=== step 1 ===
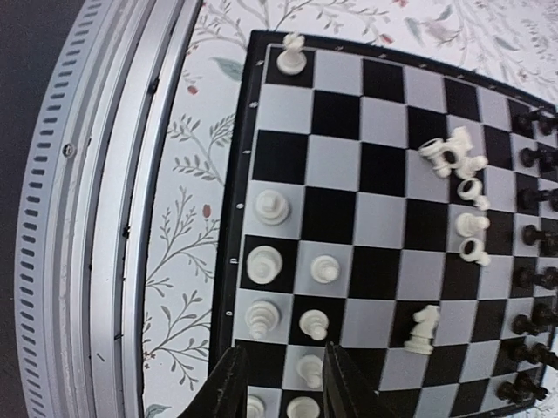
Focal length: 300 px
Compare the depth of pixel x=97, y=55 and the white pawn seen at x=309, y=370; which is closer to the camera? the white pawn seen at x=309, y=370
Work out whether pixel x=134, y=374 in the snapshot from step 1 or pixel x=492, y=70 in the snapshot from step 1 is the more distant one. pixel x=492, y=70 in the snapshot from step 1
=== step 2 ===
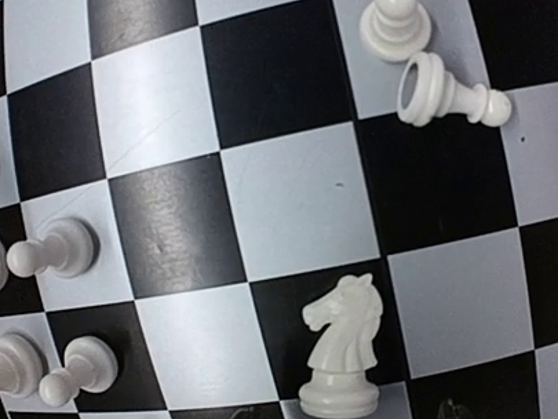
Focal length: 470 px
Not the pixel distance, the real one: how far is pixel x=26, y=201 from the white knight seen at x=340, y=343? about 93 mm
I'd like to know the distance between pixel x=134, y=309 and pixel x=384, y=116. about 78 mm
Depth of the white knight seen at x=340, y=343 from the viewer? about 98 mm
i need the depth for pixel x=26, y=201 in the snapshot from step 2 about 120 mm
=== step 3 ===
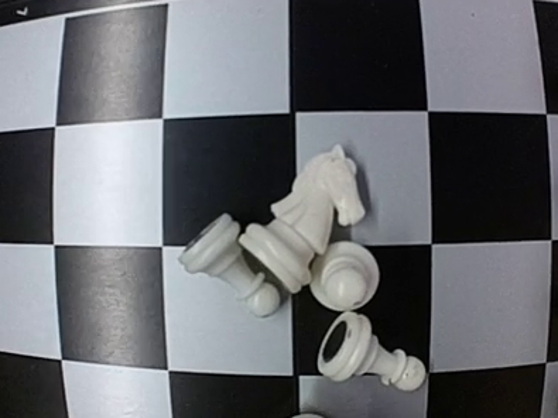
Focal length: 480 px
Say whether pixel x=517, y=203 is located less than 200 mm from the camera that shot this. yep
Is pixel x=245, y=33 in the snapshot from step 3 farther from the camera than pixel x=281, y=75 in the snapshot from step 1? nope
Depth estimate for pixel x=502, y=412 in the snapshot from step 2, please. about 101 mm
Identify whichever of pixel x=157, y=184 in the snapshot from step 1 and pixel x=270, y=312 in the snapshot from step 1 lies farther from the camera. pixel x=157, y=184 in the snapshot from step 1
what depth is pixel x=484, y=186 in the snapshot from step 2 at about 98 mm
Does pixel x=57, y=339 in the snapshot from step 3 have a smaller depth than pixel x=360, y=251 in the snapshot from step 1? yep
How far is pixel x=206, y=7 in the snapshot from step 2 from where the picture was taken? about 107 mm
